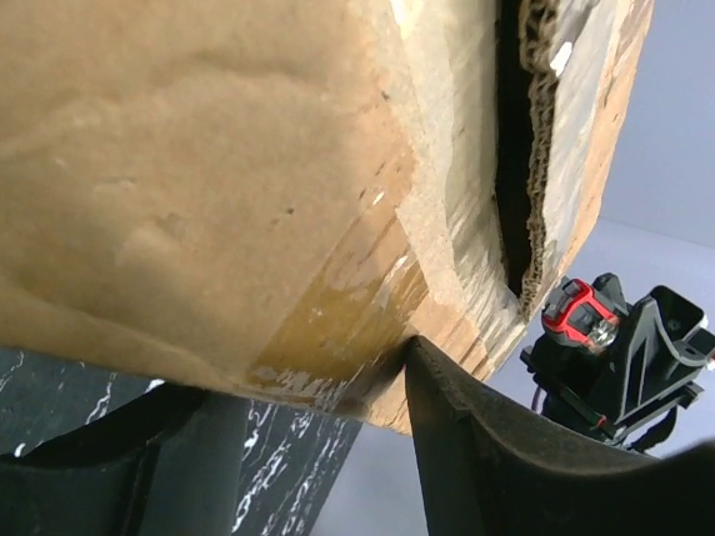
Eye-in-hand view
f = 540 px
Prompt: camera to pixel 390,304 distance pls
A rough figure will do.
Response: 113 millimeters.

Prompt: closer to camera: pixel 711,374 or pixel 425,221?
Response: Pixel 425,221.

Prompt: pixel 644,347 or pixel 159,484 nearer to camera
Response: Pixel 159,484.

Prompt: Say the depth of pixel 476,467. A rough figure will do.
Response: 73 millimeters.

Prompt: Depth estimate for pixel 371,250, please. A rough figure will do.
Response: 94 millimeters.

